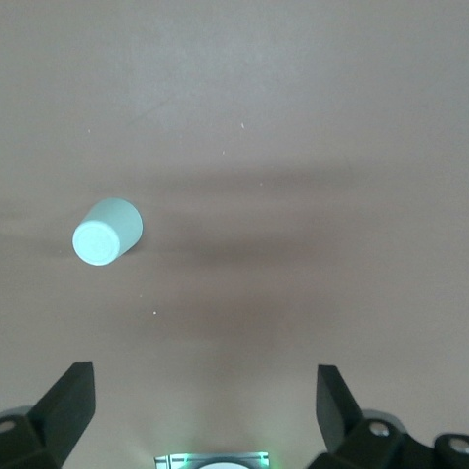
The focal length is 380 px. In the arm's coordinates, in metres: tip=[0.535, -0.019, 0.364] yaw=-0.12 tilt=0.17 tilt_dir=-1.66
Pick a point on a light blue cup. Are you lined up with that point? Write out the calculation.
Light blue cup: pixel (110, 229)
Spot straight below the gripper: (221, 203)
Offset right in the picture ≈ -0.129 m
Offset up in the picture ≈ -0.011 m
Picture right, in the arm's axes = (cos(yaw), sin(yaw)) = (cos(-0.12), sin(-0.12)) = (0.993, -0.120)
Picture up, in the arm's axes = (-sin(yaw), cos(yaw)) = (0.120, 0.993)
Move = offset right · picture right + offset up · picture up = -0.129 · (0.993, -0.120) + (-0.011) · (0.120, 0.993) = (-0.129, 0.005) m
Target = tip + move = (0.535, -0.019) + (-0.129, 0.005) = (0.406, -0.014) m
Length of the move = √((-0.129)² + 0.005²) = 0.129 m
Lined up (within 0.02 m)? 0.129 ≥ 0.02, so no
